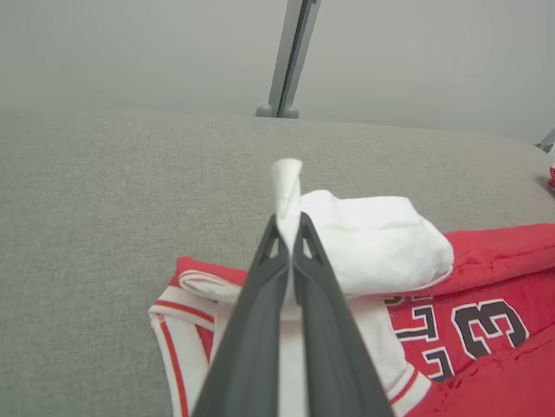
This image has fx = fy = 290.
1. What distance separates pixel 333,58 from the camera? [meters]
0.652 meters.
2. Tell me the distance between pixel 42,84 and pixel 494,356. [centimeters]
80.6 centimeters.
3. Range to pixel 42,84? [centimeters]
57.1 centimeters.
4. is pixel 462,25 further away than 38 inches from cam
No.
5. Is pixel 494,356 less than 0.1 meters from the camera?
No.
